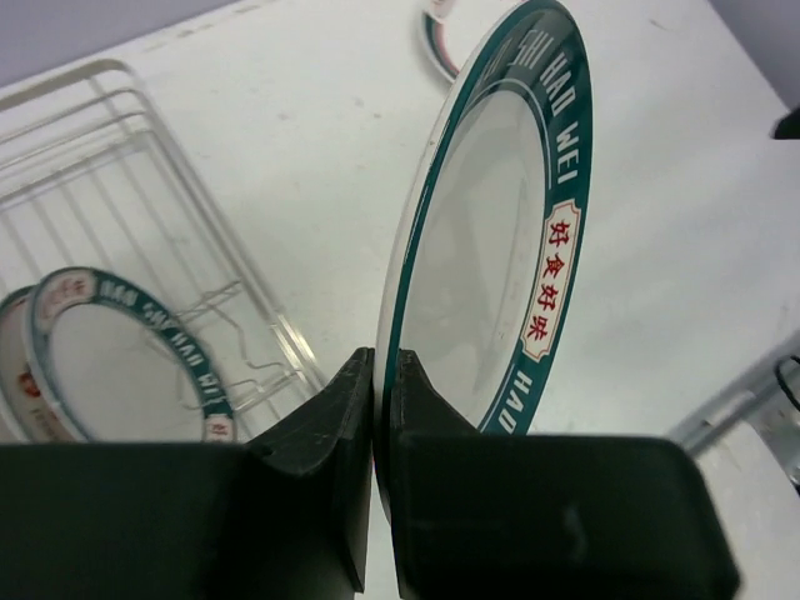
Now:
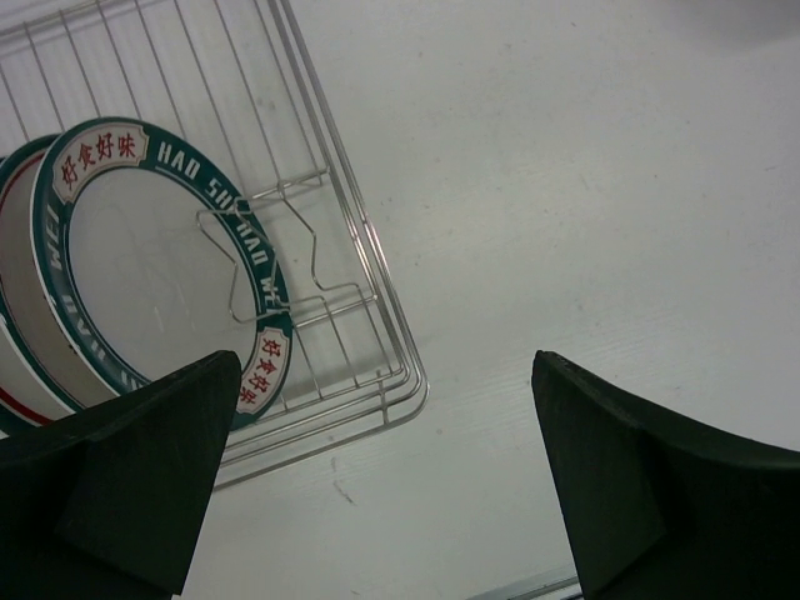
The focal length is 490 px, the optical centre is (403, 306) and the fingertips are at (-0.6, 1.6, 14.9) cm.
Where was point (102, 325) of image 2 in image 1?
[88, 419]
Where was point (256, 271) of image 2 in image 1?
[194, 371]
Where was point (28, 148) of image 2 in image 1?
[4, 300]
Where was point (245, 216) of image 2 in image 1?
[178, 329]
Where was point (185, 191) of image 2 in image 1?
[126, 316]
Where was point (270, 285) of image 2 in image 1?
[208, 381]
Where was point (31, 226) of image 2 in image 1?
[27, 353]
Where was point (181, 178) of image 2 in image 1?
[122, 306]
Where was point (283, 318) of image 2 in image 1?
[223, 405]
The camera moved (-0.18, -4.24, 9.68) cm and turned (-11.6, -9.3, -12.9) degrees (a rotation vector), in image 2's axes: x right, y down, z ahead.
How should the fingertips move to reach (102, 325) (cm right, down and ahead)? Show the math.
Same point in image 1: (88, 419)
Lens distortion: small
Corrected for the turn = (88, 419) rotated by (11.6, 9.3, 12.9) degrees = (188, 256)
Disparity in x = 188 − 102 = 86 px
Pixels from centre = 188 − 403 = -215 px
Depth = (focal length × move right − pixels from centre × move ahead) ÷ disparity = (490 × (-0.18) − (-215) × 9.68) ÷ 86 = (-88.2 − (-2081.2)) ÷ 86 = 1993 ÷ 86 = 23.2 cm
Right of the camera ≈ -14.5 cm
Down from the camera ≈ 0.9 cm
From the fingertips = (right, down, depth) − fingertips = (-14.5, 0.9, 23.2) − (-0.6, 1.6, 14.9) = (-13.9, -0.7, 8.3) cm
If I closed now, would that point be between the fingertips? no
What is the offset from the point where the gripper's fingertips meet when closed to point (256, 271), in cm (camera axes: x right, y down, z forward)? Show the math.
Same point in image 1: (194, 371)
Lens distortion: small
Corrected for the turn = (194, 371) rotated by (11.6, 9.3, 12.9) degrees = (284, 234)
Disparity in y = 234 − 271 = -37 px
Pixels from centre = 234 − 306 = -72 px
Depth = (focal length × move down − pixels from centre × move ahead) ÷ disparity = (490 × (-4.24) − (-72) × 9.68) ÷ (-37) = (-2077.6 − (-696.96)) ÷ (-37) = -1380.64 ÷ (-37) = 37.3 cm
Right of the camera = (x − centre x) × depth ÷ focal length = (256 − 403) × 37.3 ÷ 490 = -11.2 cm
Down from the camera = (y − centre y) × depth ÷ focal length = (271 − 306) × 37.3 ÷ 490 = -2.7 cm
From the fingertips = (right, down, depth) − fingertips = (-11.2, -2.7, 37.3) − (-0.6, 1.6, 14.9) = (-10.6, -4.3, 22.4) cm
If I closed now, would that point be between the fingertips? no
